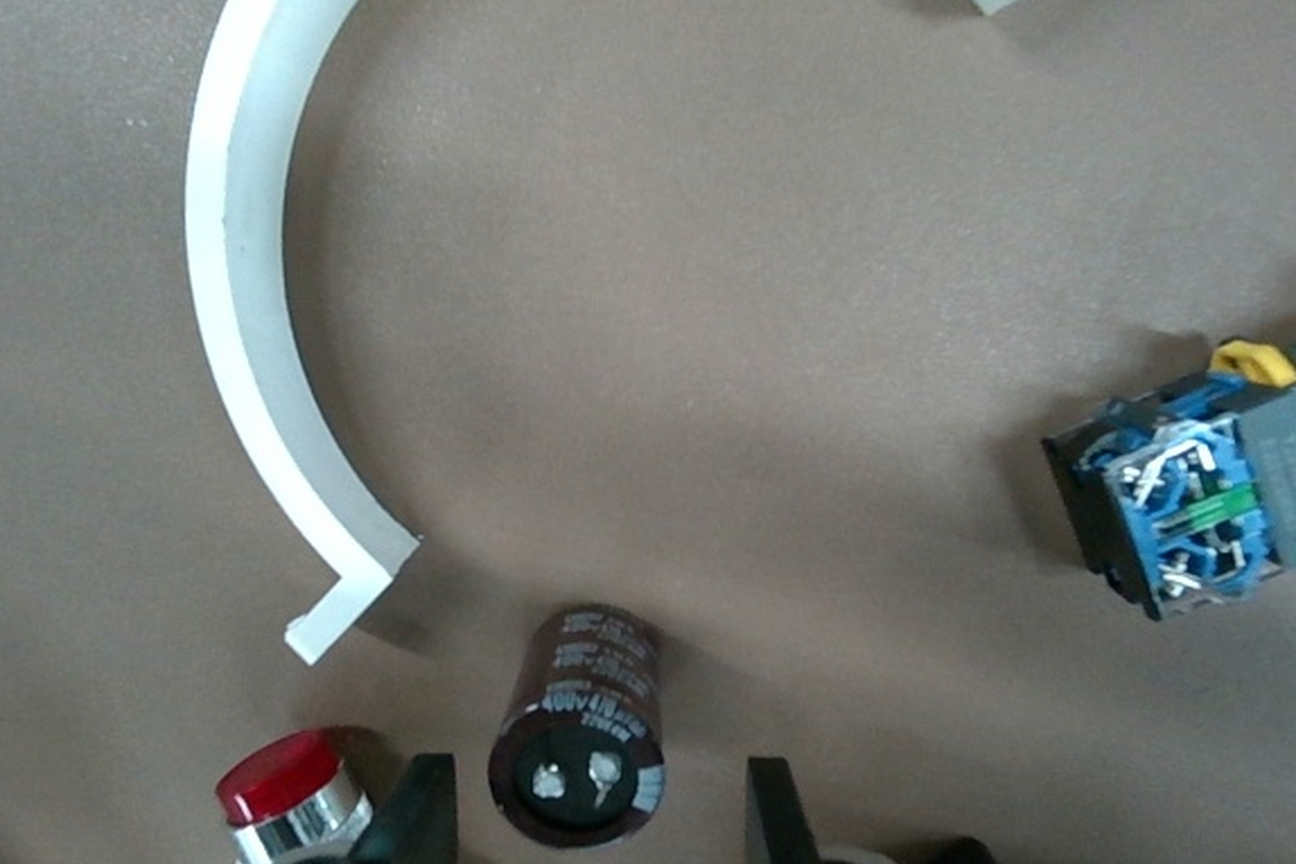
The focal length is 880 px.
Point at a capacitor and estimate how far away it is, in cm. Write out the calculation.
Pixel: (583, 725)
Endpoints: (502, 726), (660, 726)
Apparent span = 660 − 502 = 158 px
Physical span ≈ 2.7 cm
Distance from the camera = focal length × physical span / apparent span = 880 × 2.7 / 158 = 15.0 cm
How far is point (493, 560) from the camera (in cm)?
18.6
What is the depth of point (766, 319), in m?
0.175
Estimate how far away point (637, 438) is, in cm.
18.0
